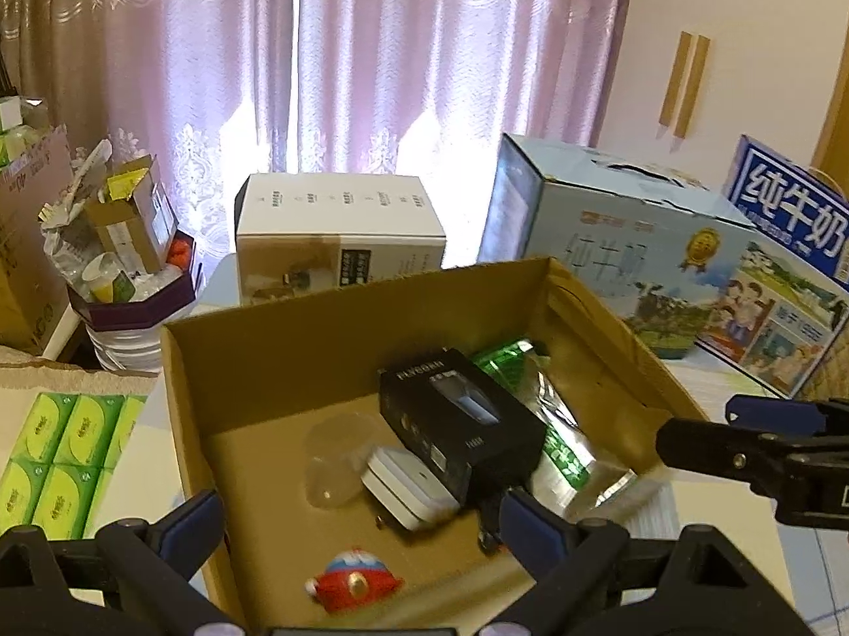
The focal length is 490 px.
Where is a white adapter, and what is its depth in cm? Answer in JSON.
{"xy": [409, 493], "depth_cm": 32.0}
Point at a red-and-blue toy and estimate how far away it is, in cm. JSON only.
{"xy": [353, 588], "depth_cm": 26.3}
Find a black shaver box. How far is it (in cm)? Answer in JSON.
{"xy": [458, 421], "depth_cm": 35.5}
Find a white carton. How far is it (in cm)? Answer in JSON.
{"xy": [337, 251], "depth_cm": 39.4}
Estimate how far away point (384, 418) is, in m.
0.424
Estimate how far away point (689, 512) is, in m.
0.375
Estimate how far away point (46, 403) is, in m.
0.625
